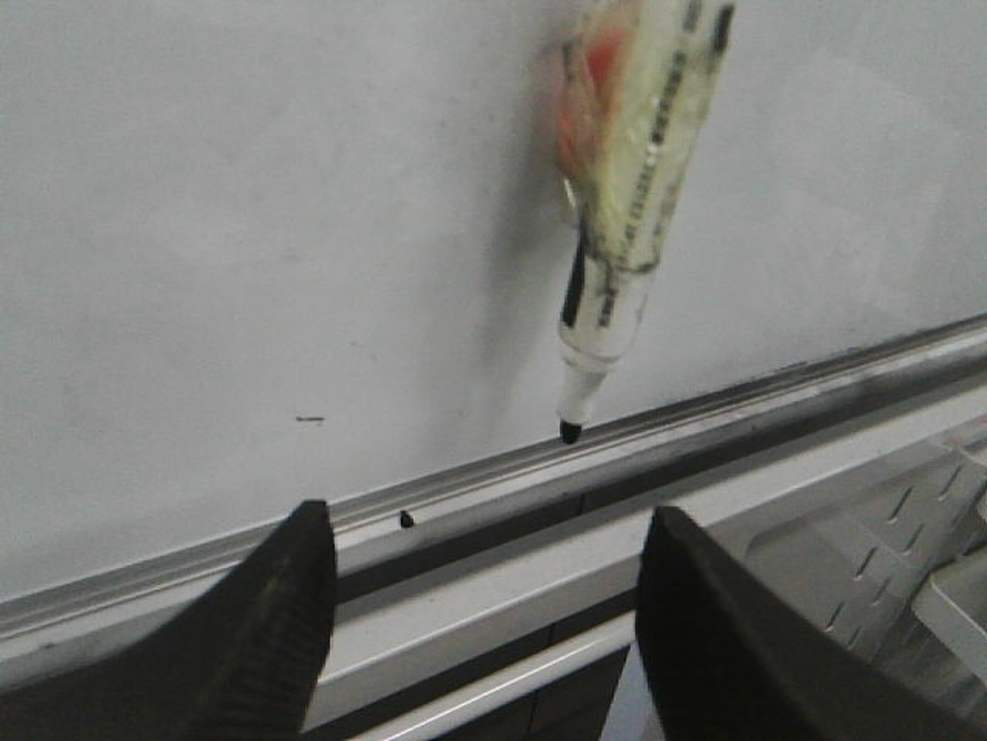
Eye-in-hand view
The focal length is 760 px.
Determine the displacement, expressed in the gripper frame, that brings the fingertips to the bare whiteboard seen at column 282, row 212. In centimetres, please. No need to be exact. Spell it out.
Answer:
left: three centimetres; up: five centimetres; forward: two centimetres
